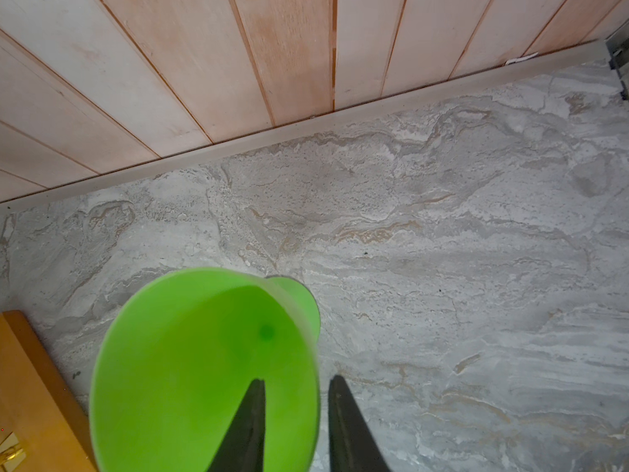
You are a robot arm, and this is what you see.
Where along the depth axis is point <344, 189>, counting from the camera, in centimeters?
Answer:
27.0
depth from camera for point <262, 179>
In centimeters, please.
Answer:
27.7
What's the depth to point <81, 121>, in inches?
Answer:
9.2
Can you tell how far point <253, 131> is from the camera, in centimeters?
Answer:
29.4
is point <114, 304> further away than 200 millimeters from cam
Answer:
Yes
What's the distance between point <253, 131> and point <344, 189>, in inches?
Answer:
4.5
